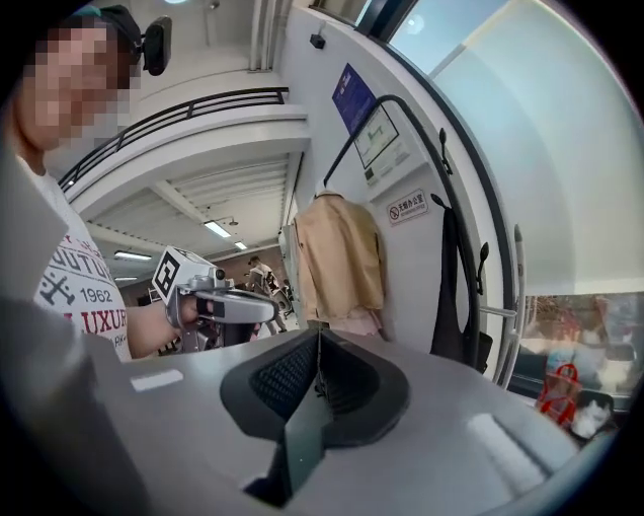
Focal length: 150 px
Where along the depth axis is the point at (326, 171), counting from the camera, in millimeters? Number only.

1313

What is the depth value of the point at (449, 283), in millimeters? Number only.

301

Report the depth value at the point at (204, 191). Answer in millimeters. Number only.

2028

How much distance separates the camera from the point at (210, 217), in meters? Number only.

2.940

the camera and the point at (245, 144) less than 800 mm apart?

No.

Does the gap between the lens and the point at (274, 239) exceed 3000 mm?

Yes.

